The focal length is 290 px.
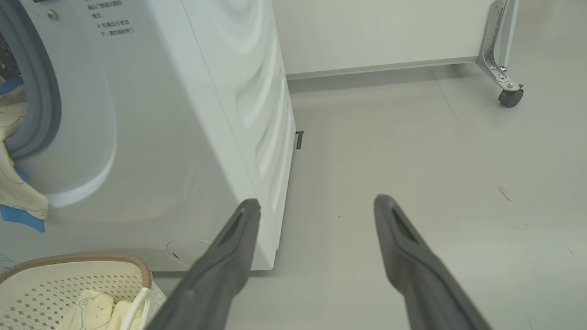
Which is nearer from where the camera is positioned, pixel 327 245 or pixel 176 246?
pixel 176 246

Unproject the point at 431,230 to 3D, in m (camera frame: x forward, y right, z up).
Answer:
(0.518, 0.260, -0.123)

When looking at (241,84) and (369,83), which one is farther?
(369,83)

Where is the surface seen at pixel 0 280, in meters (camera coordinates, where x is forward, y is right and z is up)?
(0.448, -0.448, -0.177)

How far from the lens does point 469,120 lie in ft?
2.41

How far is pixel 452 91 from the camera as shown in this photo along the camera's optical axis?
84.2cm

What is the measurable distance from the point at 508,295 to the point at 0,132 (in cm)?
73.3

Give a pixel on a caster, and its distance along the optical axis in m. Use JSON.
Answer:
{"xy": [510, 97], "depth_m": 0.730}

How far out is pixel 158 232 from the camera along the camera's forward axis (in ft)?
1.43

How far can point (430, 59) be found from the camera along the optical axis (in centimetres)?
84.1

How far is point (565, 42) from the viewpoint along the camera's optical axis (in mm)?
939

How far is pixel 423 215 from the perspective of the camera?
54.5 centimetres

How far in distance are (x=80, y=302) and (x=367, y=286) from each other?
47.1 cm

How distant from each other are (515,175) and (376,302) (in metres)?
0.42

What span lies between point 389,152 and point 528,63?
26.03 inches

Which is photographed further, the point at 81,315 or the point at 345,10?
the point at 345,10

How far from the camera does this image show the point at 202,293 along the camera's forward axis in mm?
70

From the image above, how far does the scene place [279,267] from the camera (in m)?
0.52
